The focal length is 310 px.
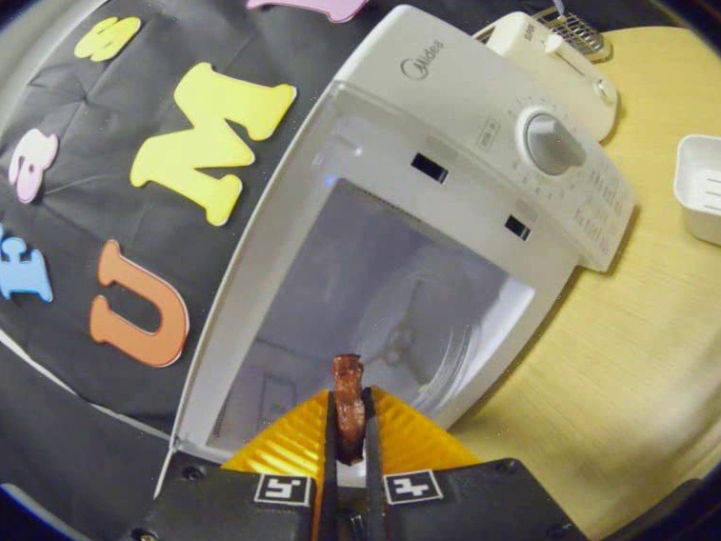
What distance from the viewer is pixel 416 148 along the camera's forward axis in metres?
0.149

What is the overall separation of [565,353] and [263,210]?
253mm

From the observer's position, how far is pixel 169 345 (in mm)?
633

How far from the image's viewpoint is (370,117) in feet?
0.450

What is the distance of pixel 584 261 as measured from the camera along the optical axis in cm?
19.6

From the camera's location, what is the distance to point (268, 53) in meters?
0.480

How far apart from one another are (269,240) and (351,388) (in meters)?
0.095

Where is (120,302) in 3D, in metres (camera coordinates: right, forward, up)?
(-0.599, 0.590, -0.091)

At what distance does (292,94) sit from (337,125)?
52.1cm

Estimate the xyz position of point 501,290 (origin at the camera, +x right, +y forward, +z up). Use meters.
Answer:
(0.120, 0.241, -0.019)

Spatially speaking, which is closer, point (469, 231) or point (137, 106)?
point (469, 231)

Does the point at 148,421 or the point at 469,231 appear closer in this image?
the point at 469,231

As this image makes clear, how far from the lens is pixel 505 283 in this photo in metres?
0.239

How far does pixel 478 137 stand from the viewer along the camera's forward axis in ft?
0.425

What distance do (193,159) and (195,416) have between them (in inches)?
22.98

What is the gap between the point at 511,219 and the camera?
17.7 centimetres

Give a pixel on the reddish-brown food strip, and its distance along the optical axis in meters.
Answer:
[347, 402], 0.116 meters

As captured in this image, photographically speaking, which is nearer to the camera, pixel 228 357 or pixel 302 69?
pixel 228 357
